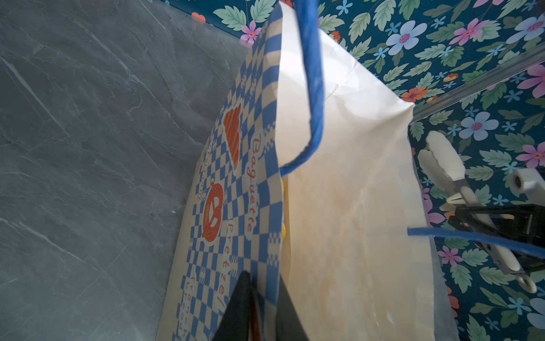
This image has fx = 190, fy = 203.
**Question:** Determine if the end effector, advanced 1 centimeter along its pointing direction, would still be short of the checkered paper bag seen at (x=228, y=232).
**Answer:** yes

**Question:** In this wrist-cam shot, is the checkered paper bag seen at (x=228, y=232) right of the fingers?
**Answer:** no

